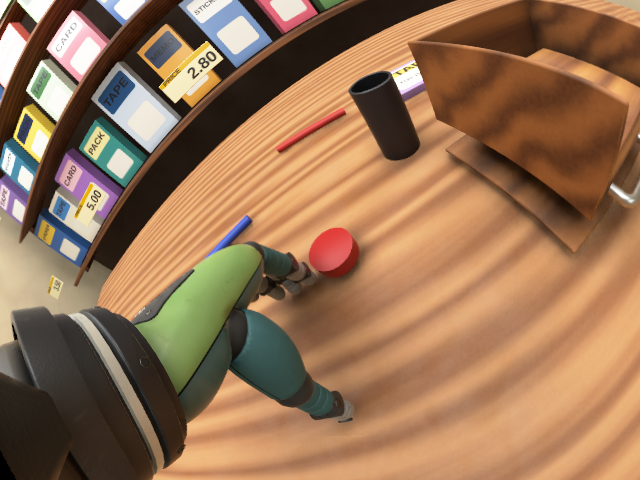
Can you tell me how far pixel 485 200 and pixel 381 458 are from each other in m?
0.215

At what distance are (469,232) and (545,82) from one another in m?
0.130

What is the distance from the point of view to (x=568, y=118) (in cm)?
6.5

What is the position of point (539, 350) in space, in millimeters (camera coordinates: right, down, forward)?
(139, 70, 103)

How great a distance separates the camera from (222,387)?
0.730 ft

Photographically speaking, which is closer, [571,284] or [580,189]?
[580,189]

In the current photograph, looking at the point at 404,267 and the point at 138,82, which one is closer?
the point at 404,267

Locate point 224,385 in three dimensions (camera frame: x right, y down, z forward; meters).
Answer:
(-0.102, 0.156, 0.223)

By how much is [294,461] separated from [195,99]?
4.062 feet

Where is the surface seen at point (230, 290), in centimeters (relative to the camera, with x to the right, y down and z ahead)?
(-3.7, 2.1, 9.6)

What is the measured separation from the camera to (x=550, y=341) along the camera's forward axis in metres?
0.101

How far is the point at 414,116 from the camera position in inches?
11.41

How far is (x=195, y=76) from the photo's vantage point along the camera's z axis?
626mm

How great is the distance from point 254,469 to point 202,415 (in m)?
0.097

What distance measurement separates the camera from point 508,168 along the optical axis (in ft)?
0.553

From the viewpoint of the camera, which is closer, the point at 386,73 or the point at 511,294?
the point at 511,294

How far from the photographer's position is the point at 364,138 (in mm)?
320

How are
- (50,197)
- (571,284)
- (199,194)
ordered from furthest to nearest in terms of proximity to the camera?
(50,197), (199,194), (571,284)

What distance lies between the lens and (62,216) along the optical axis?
3.036 ft

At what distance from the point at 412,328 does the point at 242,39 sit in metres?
1.193

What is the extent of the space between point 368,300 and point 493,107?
0.170 m

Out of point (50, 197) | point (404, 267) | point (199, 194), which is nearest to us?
point (404, 267)

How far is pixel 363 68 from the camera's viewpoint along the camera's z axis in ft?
1.603
